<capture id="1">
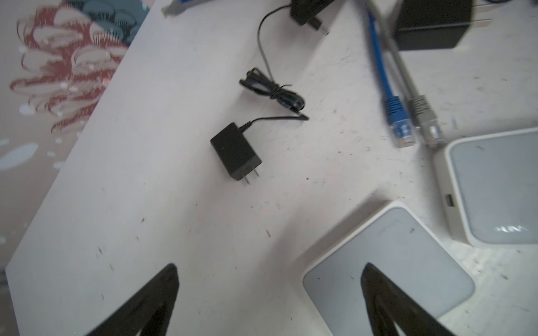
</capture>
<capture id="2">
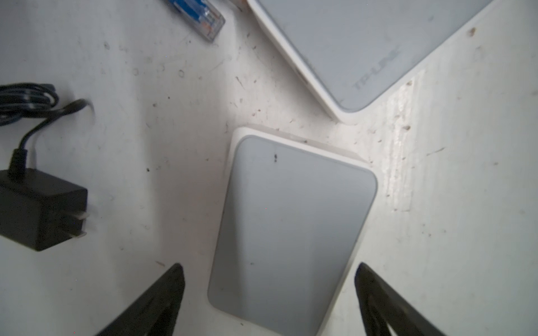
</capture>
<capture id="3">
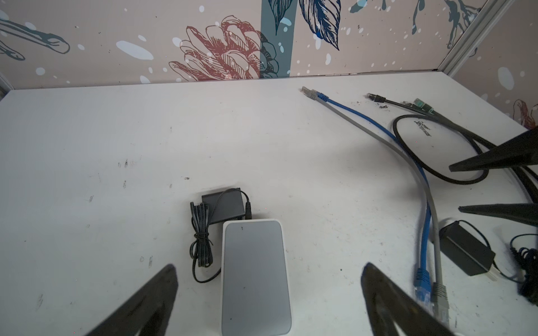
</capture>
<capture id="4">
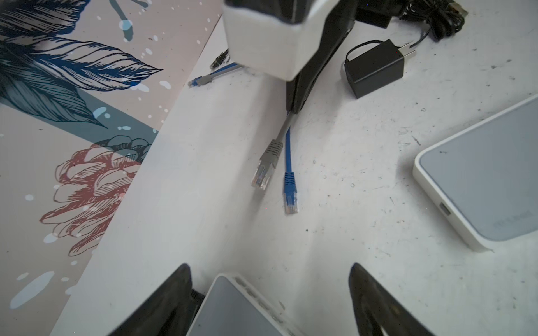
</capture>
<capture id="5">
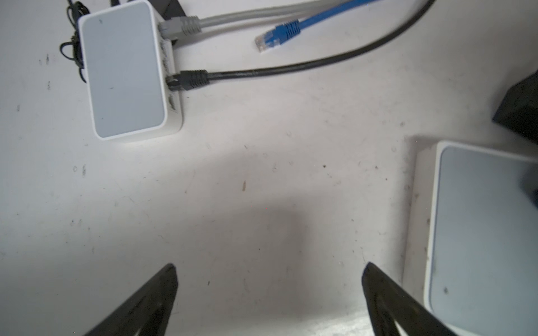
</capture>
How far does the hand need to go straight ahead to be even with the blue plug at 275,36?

About 0.149 metres

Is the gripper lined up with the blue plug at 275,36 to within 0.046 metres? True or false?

False

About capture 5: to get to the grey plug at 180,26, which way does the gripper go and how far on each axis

0.073 metres left, 0.114 metres up and 0.134 metres forward

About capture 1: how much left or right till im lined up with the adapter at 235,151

0.032 metres left

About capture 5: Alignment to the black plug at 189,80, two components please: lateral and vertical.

0.064 metres left and 0.075 metres up

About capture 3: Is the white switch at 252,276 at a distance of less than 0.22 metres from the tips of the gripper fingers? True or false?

True

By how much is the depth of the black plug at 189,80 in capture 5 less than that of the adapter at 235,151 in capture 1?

0.039 metres

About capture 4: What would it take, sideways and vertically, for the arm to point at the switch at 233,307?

0.030 metres left and 0.097 metres down

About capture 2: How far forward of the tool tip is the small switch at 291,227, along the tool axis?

About 0.007 metres

